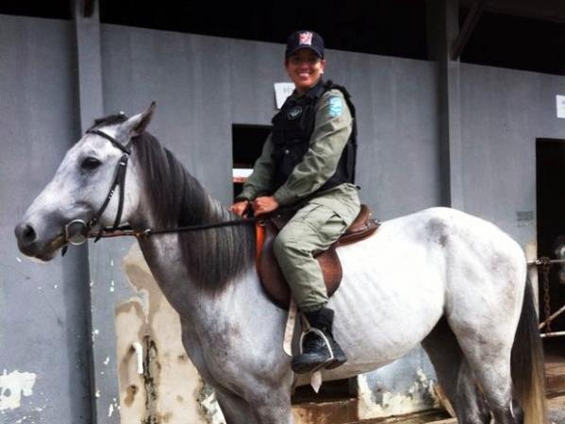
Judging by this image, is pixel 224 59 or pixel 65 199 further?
pixel 224 59

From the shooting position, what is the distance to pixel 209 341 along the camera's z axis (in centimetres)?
277

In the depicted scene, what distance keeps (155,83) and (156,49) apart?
246 mm

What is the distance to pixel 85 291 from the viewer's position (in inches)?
165

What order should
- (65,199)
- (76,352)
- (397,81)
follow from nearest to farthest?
(65,199), (76,352), (397,81)

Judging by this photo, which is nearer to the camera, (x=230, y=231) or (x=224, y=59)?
(x=230, y=231)

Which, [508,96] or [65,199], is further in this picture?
[508,96]

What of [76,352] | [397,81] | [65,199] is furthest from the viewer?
[397,81]

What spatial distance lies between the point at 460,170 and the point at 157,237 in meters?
3.52

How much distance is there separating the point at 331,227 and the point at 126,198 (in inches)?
38.5

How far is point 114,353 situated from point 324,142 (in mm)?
2301

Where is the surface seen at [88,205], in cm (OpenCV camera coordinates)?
(-79, -3, 250)

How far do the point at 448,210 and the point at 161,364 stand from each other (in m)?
2.32

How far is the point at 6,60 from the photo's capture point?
4.00m

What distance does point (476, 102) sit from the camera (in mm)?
5600

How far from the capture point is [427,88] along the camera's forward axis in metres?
5.46

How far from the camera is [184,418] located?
14.8ft

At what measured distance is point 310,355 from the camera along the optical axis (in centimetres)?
270

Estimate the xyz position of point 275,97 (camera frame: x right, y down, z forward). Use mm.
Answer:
(-52, -893, 4797)

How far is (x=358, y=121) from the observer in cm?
515

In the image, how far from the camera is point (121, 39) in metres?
4.31

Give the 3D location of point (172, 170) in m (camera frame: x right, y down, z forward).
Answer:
(-0.48, -0.18, 2.69)

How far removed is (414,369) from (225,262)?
3.10 metres
